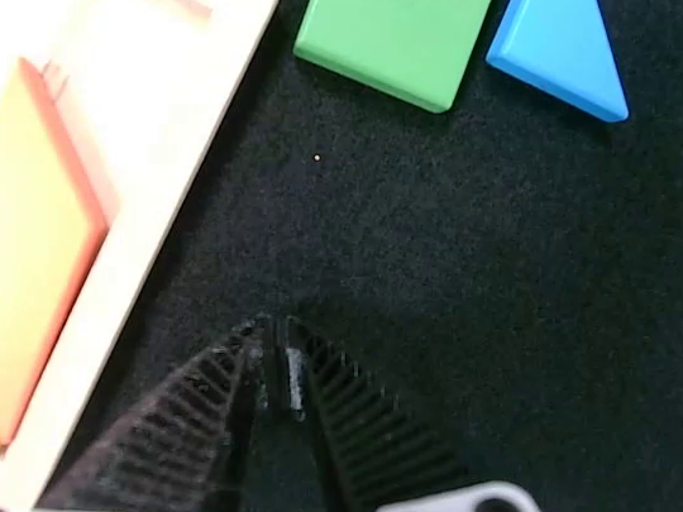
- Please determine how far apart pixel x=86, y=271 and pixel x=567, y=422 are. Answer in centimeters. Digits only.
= 12.1
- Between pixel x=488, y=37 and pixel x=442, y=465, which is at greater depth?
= pixel x=488, y=37
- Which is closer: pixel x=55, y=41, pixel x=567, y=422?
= pixel x=55, y=41
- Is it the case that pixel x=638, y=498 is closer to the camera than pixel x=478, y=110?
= No.
